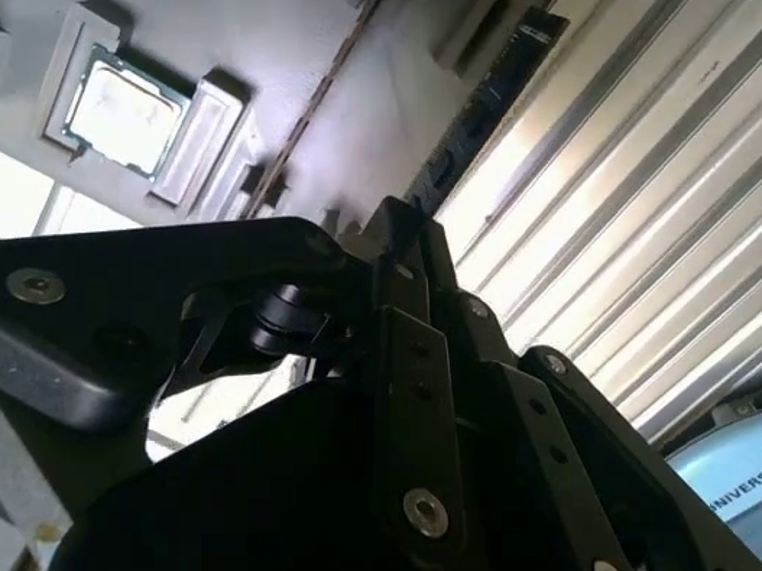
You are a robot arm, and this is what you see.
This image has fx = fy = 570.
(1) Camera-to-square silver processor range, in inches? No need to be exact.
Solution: 8 inches.
